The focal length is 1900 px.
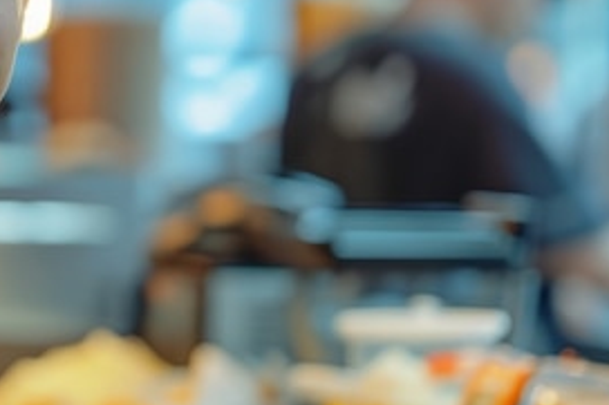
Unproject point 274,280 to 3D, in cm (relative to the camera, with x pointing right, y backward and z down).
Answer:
(-7, -414, 17)

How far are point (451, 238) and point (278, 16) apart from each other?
7.14 metres

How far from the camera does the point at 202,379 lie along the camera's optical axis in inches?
148

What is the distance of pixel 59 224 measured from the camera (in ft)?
19.5

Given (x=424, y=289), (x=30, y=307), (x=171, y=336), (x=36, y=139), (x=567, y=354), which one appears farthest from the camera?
(x=36, y=139)

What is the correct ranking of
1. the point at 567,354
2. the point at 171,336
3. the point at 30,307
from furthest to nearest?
the point at 30,307, the point at 171,336, the point at 567,354

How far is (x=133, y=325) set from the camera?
4963mm

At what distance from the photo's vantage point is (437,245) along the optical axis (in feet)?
12.2

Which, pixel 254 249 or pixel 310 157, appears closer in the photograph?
pixel 254 249

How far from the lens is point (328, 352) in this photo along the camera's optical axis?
3.86m

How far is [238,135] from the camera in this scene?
34.3 feet

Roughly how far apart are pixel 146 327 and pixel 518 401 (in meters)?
2.34

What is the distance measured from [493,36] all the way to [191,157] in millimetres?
4563

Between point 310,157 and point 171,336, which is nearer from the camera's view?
point 171,336

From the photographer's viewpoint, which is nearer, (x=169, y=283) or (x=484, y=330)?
(x=484, y=330)

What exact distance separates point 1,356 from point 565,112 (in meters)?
4.50

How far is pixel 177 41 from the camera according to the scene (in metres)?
10.7

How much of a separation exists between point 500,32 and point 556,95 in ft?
11.2

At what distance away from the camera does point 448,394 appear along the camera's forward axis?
3045 millimetres

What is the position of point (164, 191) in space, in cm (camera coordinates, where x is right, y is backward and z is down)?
(-45, -615, -4)

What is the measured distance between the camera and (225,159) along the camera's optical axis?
1008 cm

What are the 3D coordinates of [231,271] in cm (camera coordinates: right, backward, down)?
(-16, -417, 15)

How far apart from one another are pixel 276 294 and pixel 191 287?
31cm
